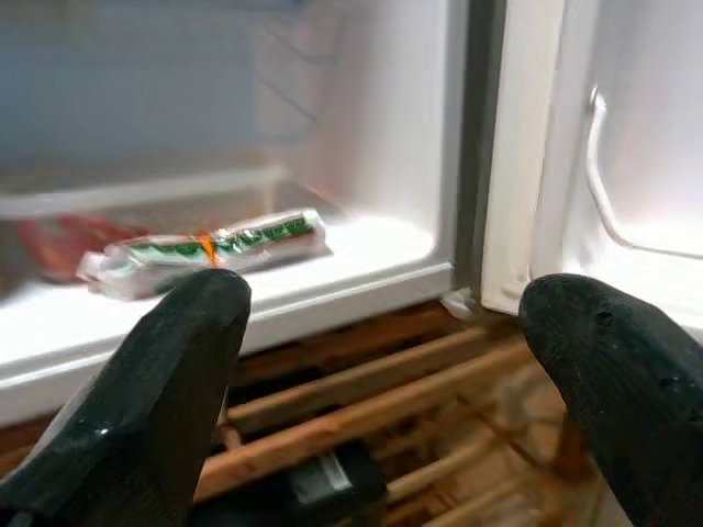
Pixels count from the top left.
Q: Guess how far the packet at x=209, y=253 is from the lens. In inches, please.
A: 10.4 in.
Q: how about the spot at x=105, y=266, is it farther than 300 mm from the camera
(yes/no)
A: No.
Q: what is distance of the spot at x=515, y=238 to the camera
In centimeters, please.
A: 24.0 cm.
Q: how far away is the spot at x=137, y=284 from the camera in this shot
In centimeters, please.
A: 24.1 cm.
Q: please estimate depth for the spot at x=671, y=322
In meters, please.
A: 0.069 m.
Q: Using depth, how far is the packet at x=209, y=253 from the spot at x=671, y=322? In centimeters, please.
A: 23.9 cm.
